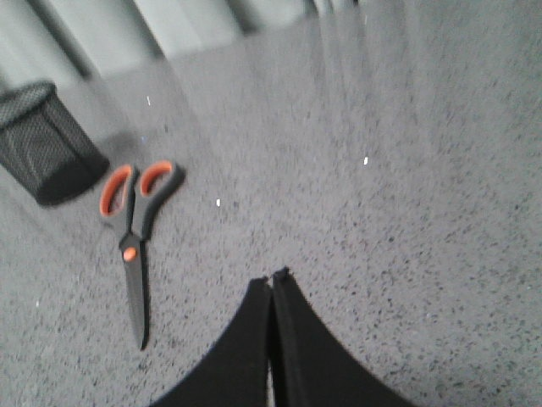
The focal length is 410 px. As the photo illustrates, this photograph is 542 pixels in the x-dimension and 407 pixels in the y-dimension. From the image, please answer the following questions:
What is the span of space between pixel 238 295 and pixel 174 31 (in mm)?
492

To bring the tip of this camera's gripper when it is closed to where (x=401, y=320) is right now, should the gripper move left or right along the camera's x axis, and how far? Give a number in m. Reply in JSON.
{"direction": "right", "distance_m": 0.066}

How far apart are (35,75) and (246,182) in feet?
1.759

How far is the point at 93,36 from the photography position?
0.638 meters

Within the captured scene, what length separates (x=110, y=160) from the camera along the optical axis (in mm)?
450

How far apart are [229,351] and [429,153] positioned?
259 mm

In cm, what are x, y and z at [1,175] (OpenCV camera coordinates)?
(-33.3, -2.4, 51.1)

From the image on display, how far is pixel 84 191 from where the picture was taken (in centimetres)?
41.9

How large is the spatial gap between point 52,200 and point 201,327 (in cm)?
25.1

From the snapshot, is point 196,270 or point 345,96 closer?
point 196,270

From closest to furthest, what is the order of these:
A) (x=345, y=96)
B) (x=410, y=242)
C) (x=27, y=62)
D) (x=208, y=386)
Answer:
(x=208, y=386)
(x=410, y=242)
(x=345, y=96)
(x=27, y=62)

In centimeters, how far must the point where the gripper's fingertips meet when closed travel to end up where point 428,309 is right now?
13.0

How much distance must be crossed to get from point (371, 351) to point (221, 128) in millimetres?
280

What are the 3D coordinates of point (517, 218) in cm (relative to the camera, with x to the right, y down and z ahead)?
(13.9, 1.3, 23.8)

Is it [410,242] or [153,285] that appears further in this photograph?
[153,285]

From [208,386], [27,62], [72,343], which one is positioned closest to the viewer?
[208,386]

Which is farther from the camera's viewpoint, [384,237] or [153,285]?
[153,285]

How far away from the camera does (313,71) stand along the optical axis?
17.77 inches

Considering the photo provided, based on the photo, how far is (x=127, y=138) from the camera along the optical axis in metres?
0.478

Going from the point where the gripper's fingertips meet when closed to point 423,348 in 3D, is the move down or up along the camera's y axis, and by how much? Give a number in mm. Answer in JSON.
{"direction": "down", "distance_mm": 43}

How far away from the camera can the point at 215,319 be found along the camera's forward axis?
256 mm

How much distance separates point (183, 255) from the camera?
306 mm

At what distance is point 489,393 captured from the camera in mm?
181

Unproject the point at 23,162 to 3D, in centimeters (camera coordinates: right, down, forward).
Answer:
(-23.5, -3.0, 39.2)

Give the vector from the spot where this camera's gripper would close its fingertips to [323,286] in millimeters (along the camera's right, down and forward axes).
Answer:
(28, 23, 130)

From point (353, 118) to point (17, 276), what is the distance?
0.316 meters

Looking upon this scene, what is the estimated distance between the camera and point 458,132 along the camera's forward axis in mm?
305
